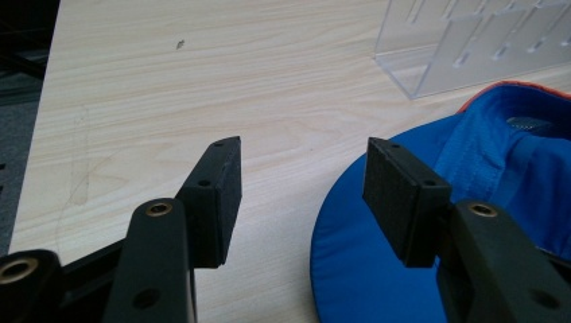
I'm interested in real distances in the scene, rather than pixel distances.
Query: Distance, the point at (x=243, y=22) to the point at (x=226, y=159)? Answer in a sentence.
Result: Going straight from the point at (x=243, y=22) to the point at (x=226, y=159) covers 10.3 in.
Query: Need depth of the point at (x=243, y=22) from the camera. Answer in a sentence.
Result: The point at (x=243, y=22) lies at roughly 12.1 in from the camera.
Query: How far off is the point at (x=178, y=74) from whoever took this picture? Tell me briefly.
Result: The depth at the point at (x=178, y=74) is 9.9 in.
